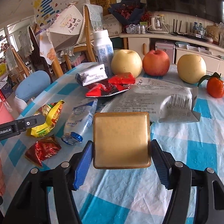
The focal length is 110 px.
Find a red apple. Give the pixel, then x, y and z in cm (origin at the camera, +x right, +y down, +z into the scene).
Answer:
(156,61), at (10.7, -12.4, 24.6)

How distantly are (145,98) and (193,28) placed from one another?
153.9 cm

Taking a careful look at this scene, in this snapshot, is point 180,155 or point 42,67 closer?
point 180,155

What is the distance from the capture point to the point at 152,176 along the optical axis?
119 mm

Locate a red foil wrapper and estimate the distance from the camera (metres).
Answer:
[109, 88], 0.211 metres

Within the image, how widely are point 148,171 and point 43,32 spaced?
145.1 cm

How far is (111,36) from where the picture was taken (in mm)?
1216

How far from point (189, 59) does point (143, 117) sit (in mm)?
216

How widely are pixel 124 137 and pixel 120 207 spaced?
0.287 ft

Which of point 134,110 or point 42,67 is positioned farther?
point 42,67

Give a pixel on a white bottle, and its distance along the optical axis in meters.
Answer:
(103, 48), 0.260 meters

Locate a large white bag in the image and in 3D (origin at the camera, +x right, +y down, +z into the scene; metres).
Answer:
[160, 99], at (0.063, -0.016, 0.136)

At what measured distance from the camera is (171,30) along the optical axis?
3.293ft

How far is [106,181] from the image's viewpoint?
0.125 meters

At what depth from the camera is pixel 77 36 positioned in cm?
105.4

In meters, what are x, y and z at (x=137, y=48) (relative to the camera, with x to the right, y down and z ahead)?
(0.274, -0.736, 1.136)

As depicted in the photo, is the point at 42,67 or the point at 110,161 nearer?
the point at 110,161

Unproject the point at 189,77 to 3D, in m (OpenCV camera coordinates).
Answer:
(0.187, -0.086, 0.219)

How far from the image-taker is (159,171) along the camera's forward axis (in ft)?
0.250

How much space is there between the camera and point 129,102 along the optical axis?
0.160 metres

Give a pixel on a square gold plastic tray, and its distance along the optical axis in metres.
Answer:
(121, 139), 0.109 metres

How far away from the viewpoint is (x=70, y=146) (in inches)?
6.85
